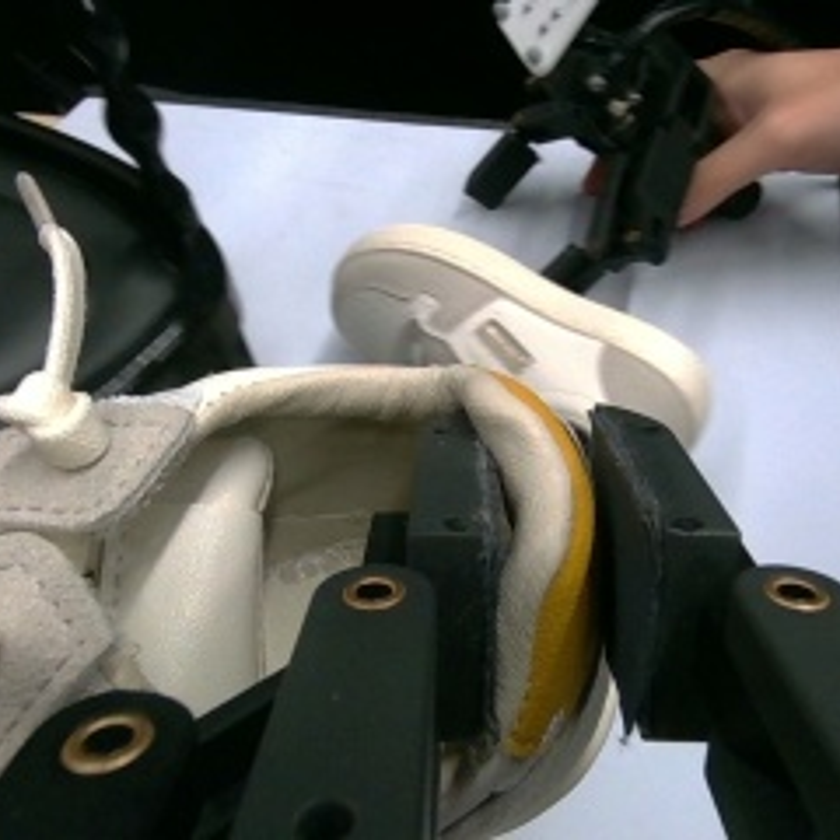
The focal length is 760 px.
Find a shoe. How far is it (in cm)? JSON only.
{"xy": [439, 299], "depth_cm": 28.6}
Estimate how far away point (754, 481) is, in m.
0.307
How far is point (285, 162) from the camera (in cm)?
47.1
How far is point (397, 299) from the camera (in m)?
0.294
